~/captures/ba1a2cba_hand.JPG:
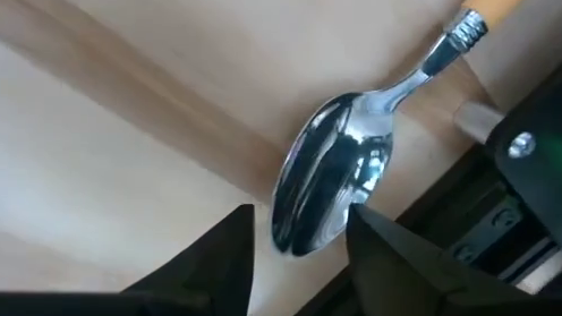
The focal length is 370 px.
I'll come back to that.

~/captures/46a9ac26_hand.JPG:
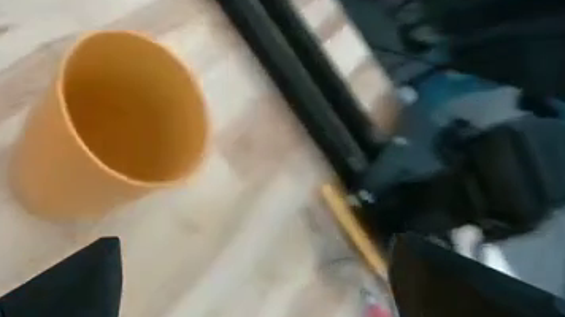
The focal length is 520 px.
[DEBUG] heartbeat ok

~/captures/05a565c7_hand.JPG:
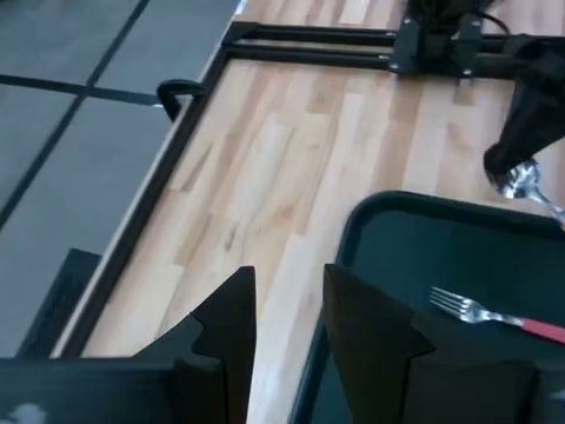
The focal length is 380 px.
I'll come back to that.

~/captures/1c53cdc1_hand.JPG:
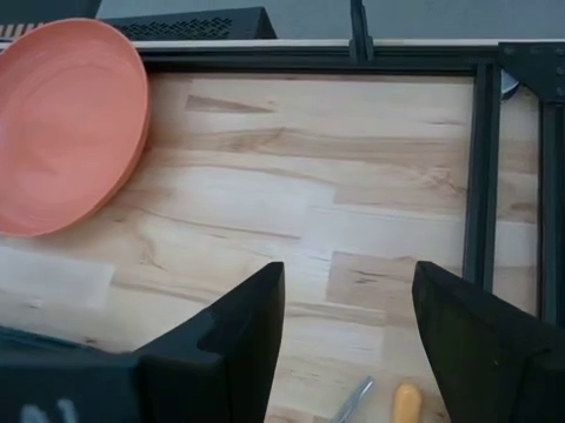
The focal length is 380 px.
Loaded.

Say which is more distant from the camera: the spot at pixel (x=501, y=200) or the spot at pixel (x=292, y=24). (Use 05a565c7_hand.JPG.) the spot at pixel (x=292, y=24)
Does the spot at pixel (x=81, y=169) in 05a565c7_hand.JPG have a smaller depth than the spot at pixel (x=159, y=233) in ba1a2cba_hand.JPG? nope
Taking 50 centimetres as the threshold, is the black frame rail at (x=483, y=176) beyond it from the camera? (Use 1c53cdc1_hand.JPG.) nope
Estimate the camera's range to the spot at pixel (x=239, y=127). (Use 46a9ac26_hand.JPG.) 42.3 centimetres
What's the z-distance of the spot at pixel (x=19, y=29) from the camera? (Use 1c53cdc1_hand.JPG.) 60.6 centimetres
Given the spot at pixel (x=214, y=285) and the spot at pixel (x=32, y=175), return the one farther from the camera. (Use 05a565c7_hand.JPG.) the spot at pixel (x=32, y=175)
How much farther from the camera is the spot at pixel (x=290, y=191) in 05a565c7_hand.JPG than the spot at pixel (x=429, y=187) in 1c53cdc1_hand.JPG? 25.5 centimetres
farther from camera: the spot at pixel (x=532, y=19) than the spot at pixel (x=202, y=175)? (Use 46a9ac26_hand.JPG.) nope
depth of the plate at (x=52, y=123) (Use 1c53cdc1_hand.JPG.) 48.6 centimetres
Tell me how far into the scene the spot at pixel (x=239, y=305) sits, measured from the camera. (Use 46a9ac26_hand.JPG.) 35.9 centimetres
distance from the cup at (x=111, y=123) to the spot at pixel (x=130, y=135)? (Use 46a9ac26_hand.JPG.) 1.4 centimetres
